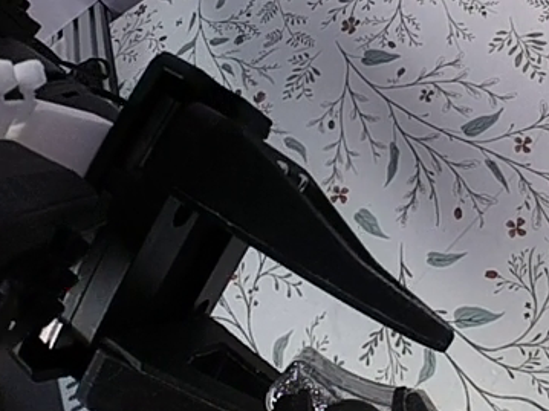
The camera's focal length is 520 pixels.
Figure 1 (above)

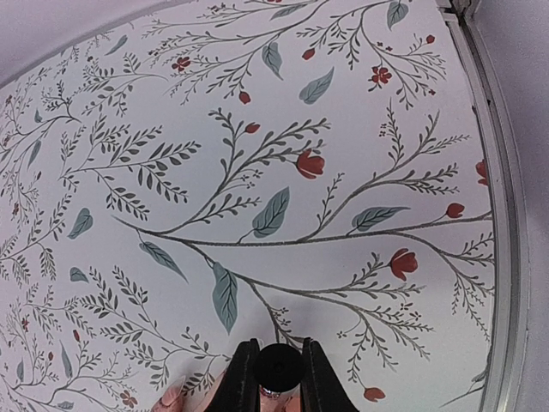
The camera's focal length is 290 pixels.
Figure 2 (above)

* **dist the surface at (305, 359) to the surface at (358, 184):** 4 in.
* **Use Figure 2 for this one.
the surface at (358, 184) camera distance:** 6 in.
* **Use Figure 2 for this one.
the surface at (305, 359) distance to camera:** 3 in.
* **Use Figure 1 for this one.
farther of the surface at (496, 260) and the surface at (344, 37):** The surface at (344, 37).
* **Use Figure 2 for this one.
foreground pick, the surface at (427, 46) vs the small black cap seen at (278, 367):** The small black cap seen at (278, 367).
